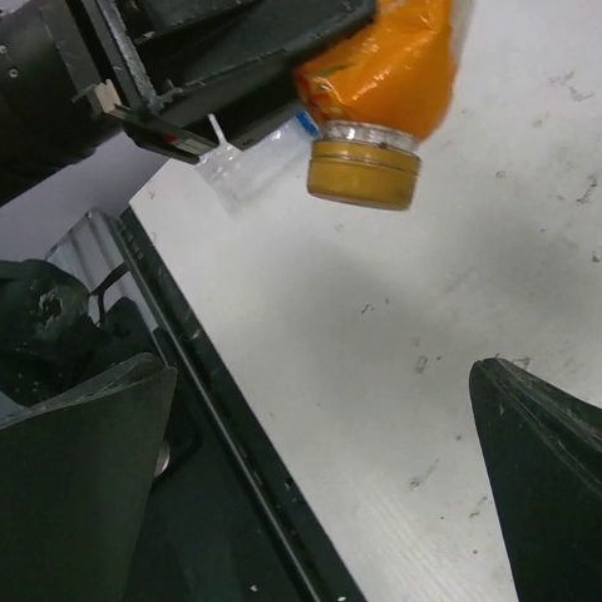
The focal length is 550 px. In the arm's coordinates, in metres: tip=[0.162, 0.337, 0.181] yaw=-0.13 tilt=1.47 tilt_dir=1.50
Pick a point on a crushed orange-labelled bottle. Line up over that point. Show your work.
Crushed orange-labelled bottle: pixel (376, 82)
Going straight down, the gripper lands at: (501, 499)
Gap right in the image ≈ 0.029 m (measured in the arm's xy plane; from this camera angle, the point appears left of the landing spot)
Gap up in the image ≈ 0.088 m
Image right, in the arm's axes = (cos(yaw), sin(yaw)) = (cos(-0.13), sin(-0.13)) = (0.992, -0.130)
Image up, in the arm's axes = (-sin(yaw), cos(yaw)) = (0.130, 0.992)
Move = gap right × image right + gap up × image up = 0.029 × (0.992, -0.130) + 0.088 × (0.130, 0.992) = (0.040, 0.084) m
Target = tip + move = (0.162, 0.337) + (0.040, 0.084) = (0.202, 0.421) m
Distance to move = √(0.040² + 0.084²) = 0.093 m
Lined up already (within 0.02 m)? 0.093 ≥ 0.02, so no
